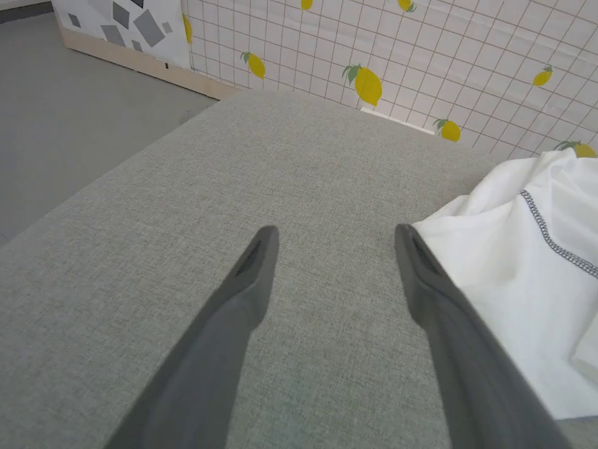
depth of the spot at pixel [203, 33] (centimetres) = 89.6
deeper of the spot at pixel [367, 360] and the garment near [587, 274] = garment near [587, 274]
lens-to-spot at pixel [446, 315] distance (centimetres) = 7.8
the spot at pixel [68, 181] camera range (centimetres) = 73.9
